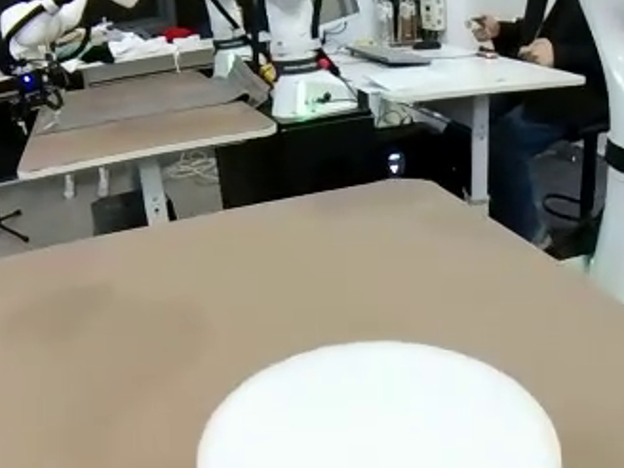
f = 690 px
Operator: Would you say the spot at 373,453 or the spot at 236,286 is farther from the camera?
(A) the spot at 236,286
(B) the spot at 373,453
Robot: A
Operator: What's nearer the camera in this picture, the spot at 261,303 or the spot at 18,189?
(A) the spot at 18,189
(B) the spot at 261,303
Robot: B
Operator: Distance of the spot at 153,23 from the lens?
(A) 7.63 meters
(B) 13.93 meters
(C) 4.18 meters
Robot: C
Operator: Depth estimate for the spot at 465,244, please.
(A) 1.51 meters
(B) 0.93 meters
(C) 0.57 meters
Robot: C
Operator: The spot at 280,233 is how far from the camera?
(A) 0.99 meters
(B) 0.64 meters
Robot: B
Operator: How distant is the spot at 18,189 from the spot at 236,286?
(A) 4.01 meters
(B) 1.31 meters
(C) 2.29 meters
Robot: A
